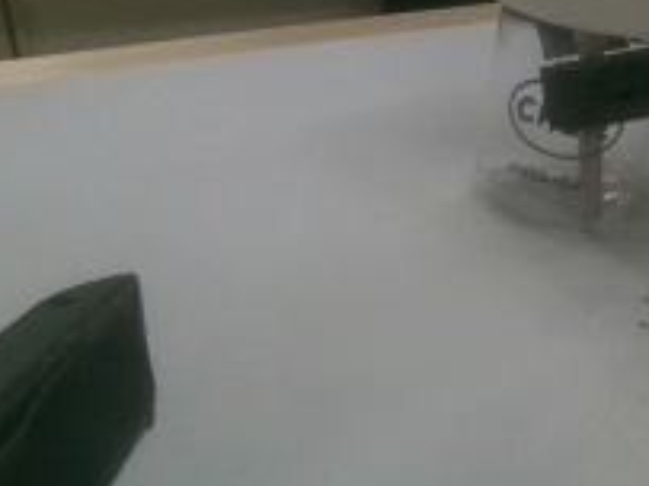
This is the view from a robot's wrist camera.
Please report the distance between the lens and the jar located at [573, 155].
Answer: I'd estimate 25.4 cm.
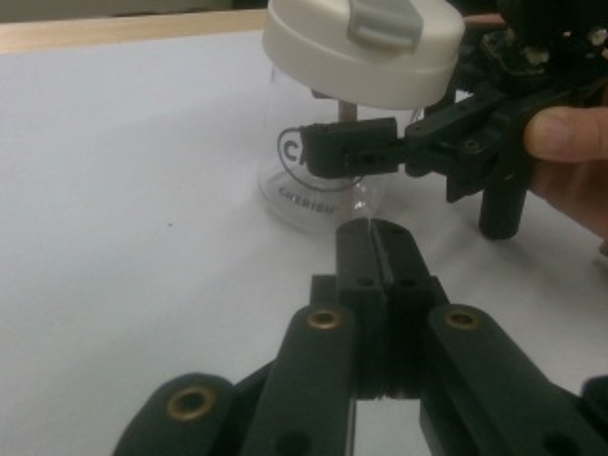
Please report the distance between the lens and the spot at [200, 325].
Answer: I'd estimate 17.2 cm.
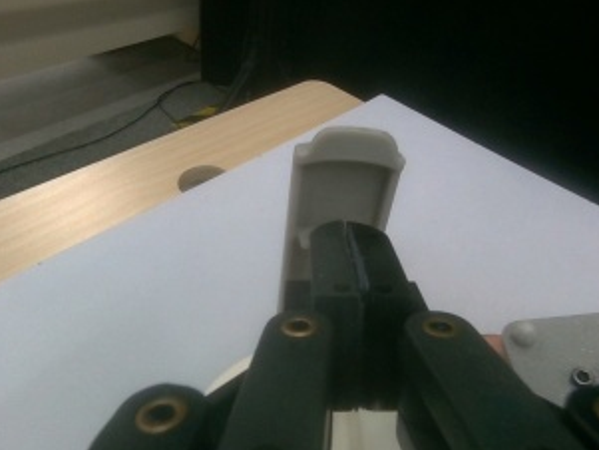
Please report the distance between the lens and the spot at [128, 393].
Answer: I'd estimate 23.5 cm.
